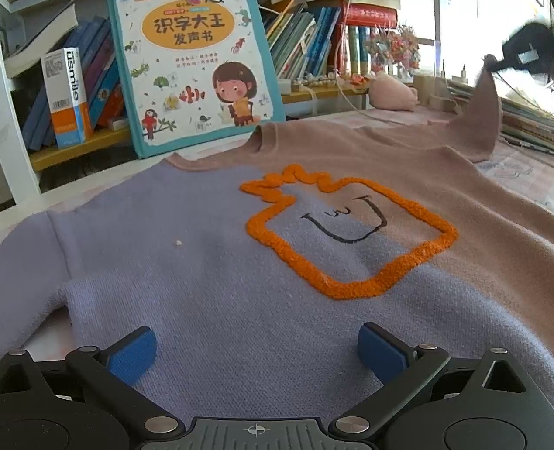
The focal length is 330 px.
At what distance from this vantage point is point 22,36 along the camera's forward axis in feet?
1.392

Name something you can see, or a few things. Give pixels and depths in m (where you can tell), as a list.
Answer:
- pink checked tablecloth [553,176]
- two-tone knit sweater [257,263]: 0.204 m

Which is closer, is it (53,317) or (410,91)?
(53,317)

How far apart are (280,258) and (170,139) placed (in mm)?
309

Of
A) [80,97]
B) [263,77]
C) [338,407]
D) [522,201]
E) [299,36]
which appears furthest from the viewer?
[299,36]

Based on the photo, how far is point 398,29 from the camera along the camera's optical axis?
0.688 m

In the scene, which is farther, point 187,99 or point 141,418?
point 187,99

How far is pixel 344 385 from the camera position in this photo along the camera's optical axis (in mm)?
129

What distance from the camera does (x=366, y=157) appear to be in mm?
359

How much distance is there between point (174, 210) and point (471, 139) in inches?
16.33

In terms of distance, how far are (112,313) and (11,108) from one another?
346 mm

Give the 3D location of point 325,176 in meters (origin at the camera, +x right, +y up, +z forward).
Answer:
(0.048, 0.048, 0.316)

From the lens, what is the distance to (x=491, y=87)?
34.7cm

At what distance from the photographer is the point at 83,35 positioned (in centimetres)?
37.9

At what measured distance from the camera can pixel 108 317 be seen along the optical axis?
15.7cm

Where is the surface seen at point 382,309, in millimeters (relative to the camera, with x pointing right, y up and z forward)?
(57, -45, 166)

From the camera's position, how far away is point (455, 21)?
0.628 metres

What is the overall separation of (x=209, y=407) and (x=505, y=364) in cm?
11.4
